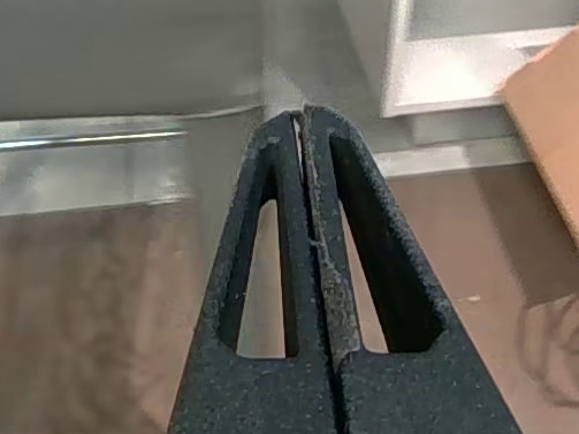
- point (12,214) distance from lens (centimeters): 100
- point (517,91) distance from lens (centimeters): 94
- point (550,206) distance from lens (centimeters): 101
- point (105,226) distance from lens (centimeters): 98
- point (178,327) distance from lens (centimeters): 88
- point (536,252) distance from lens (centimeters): 96
